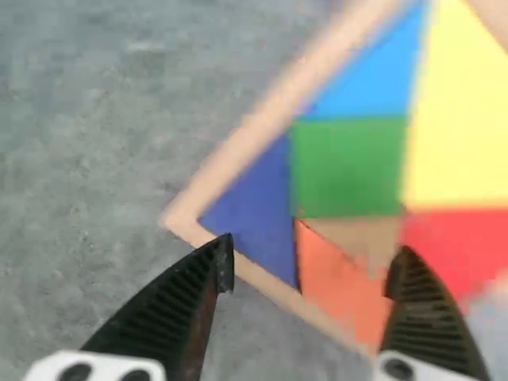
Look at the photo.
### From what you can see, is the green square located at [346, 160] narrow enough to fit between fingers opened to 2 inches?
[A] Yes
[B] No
[A]

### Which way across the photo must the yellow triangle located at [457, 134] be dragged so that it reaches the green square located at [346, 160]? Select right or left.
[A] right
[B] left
[B]

